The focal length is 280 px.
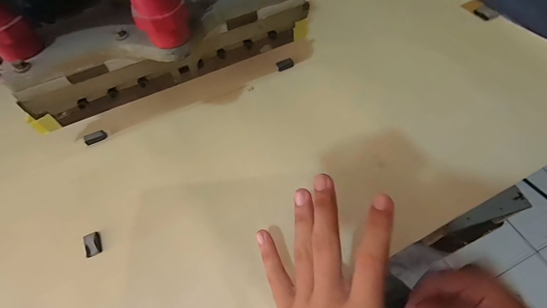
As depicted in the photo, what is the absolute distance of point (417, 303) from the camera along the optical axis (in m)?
0.263

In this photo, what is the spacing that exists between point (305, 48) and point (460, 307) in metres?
0.348

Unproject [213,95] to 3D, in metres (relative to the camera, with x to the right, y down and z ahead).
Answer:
(-0.079, -0.076, 0.371)

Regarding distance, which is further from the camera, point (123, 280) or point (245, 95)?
point (245, 95)

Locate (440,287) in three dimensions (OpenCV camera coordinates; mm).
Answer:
(153, 122, 260)

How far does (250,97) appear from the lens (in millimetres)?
376

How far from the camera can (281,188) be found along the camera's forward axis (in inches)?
11.63

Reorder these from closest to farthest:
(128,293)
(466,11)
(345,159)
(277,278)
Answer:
(277,278) → (128,293) → (345,159) → (466,11)

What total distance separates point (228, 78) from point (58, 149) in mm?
228

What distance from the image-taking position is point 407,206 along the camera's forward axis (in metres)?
0.287

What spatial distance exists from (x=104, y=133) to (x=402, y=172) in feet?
1.159

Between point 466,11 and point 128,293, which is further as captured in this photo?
point 466,11

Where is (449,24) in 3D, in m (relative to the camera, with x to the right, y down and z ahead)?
(0.263, -0.194, 0.425)

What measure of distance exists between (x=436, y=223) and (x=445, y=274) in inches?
1.84

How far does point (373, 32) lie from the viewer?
1.514 feet

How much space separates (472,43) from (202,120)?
0.387 meters

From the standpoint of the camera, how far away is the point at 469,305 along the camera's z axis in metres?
0.250

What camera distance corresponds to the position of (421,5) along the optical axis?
0.458 meters

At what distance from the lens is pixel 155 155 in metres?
0.332

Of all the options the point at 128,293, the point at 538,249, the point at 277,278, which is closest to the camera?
the point at 277,278

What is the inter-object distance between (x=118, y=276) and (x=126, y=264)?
0.011m

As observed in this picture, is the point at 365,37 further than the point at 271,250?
Yes

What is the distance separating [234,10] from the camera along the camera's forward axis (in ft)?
0.872
